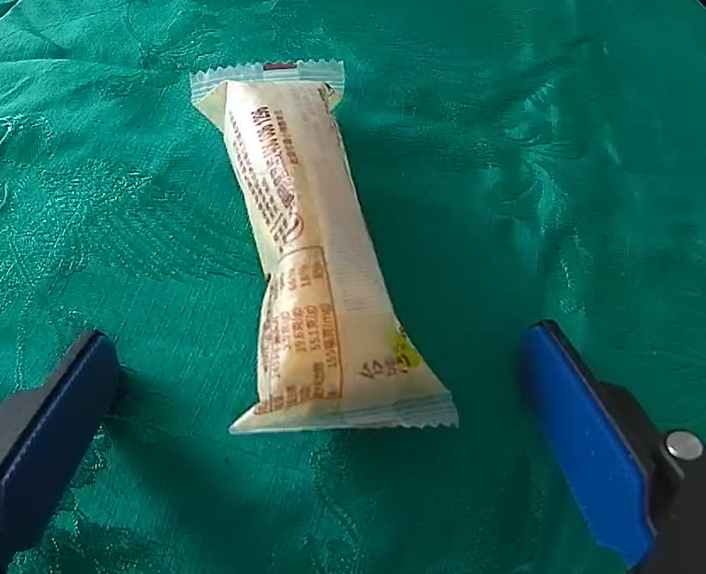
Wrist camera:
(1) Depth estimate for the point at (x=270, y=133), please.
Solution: Roughly 11.0cm.
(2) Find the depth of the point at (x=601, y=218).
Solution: Roughly 13.4cm.
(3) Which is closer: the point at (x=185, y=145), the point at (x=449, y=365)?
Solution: The point at (x=449, y=365).
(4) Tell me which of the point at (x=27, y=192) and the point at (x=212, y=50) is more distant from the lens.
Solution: The point at (x=212, y=50).
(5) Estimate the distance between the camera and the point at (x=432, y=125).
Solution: Roughly 14.8cm.
